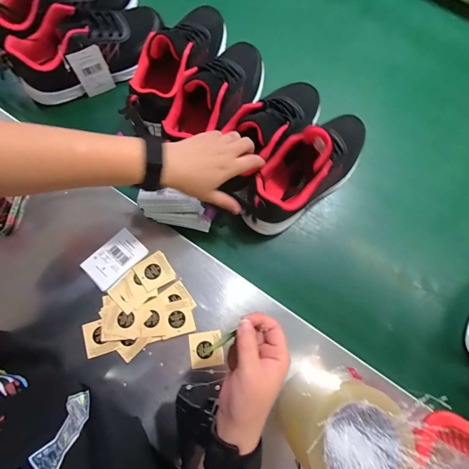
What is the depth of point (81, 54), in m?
0.430
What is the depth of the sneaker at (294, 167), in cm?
43.0
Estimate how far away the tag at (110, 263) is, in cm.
41.1
